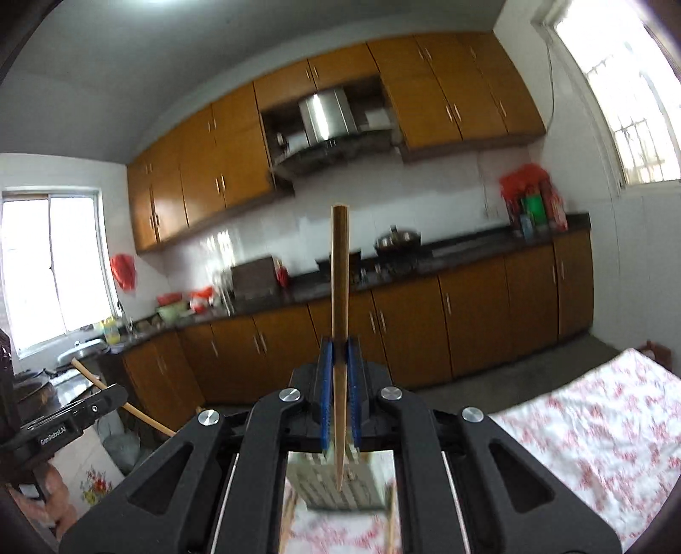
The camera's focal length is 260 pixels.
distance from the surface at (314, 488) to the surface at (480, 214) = 2.03 m
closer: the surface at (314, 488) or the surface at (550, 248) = The surface at (314, 488)
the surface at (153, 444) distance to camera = 1.27 m
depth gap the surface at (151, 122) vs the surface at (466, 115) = 0.39 m
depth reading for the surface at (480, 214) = 1.78 m
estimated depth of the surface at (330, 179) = 1.95 m
